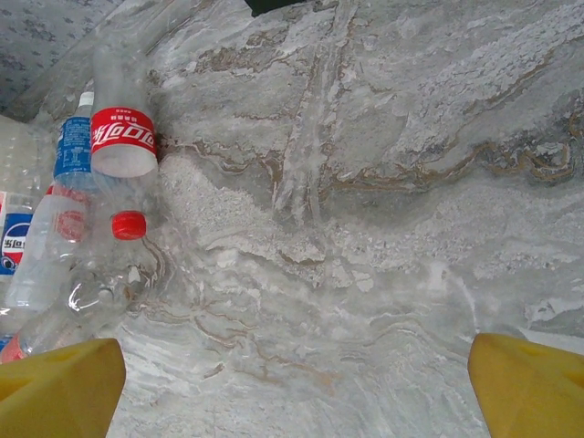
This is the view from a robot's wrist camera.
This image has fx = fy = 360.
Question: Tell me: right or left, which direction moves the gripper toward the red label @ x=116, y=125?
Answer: Left

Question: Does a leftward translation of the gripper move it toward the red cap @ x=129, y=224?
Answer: Yes

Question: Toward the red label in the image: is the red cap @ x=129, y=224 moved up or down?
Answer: Up

